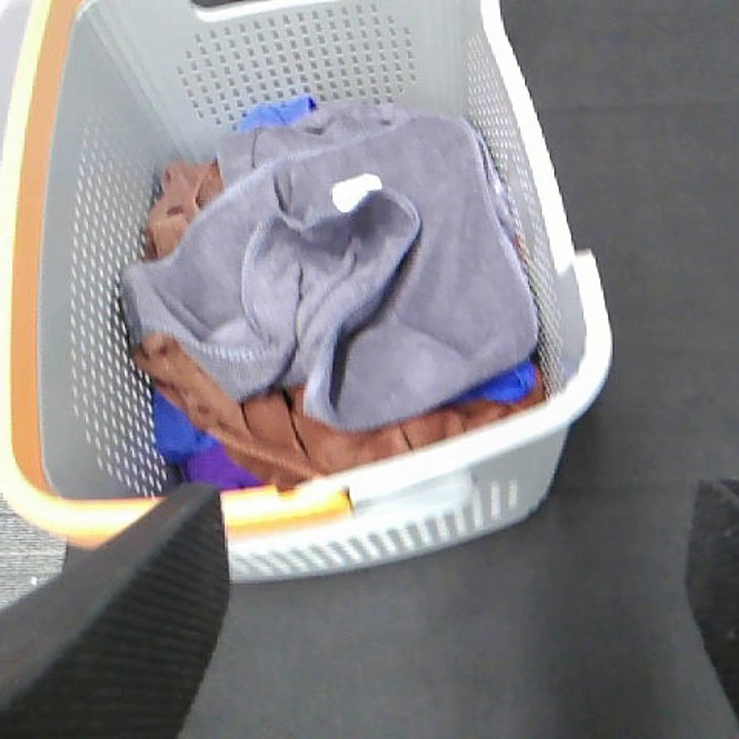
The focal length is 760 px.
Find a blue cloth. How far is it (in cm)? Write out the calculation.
Pixel: (268, 114)
Edges: (239, 122), (314, 106)
Apparent size = sqrt((314 - 239)**2 + (122 - 106)**2) = 77 px
True size ~ 6.0 cm
Depth = focal length * true size / apparent size = 760 * 6.0 / 77 = 59.2 cm
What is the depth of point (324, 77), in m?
0.579
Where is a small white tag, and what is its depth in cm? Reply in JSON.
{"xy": [351, 191], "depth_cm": 45.2}
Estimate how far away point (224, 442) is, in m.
0.445
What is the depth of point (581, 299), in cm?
33.1
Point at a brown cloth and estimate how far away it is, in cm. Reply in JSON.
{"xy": [268, 434], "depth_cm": 44.3}
